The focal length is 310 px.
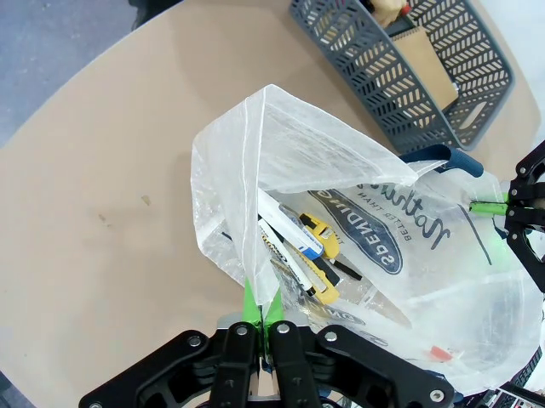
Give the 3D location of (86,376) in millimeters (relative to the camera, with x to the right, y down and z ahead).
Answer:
(-255, 232, 325)

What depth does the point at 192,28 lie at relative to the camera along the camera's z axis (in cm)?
34.7

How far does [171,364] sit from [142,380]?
0.011 m

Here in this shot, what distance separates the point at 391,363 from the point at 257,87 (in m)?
0.356

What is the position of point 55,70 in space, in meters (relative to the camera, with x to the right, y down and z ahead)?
(-0.967, -0.620, 1.040)

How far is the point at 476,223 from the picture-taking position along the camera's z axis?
0.235 metres

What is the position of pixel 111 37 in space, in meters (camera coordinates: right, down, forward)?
(-0.718, -0.763, 1.099)

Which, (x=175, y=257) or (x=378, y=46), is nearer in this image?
(x=378, y=46)

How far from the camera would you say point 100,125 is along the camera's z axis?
0.326 m

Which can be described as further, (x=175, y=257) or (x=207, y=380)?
(x=175, y=257)

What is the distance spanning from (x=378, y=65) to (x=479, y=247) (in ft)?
0.723

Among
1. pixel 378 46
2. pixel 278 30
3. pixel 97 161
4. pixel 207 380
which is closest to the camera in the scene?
pixel 207 380

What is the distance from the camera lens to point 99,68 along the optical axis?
0.321 meters

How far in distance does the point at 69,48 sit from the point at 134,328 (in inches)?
53.32

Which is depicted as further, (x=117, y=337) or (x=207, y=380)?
(x=117, y=337)

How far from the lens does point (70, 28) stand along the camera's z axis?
1.041 metres

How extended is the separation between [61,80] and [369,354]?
1.489 m

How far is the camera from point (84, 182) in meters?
0.324

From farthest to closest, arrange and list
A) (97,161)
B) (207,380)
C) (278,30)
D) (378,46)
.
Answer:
1. (278,30)
2. (97,161)
3. (378,46)
4. (207,380)

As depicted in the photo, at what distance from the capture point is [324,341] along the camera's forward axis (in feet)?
0.315

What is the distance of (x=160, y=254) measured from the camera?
1.146ft

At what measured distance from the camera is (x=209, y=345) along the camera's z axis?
0.097 metres

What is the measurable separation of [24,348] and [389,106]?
595 millimetres
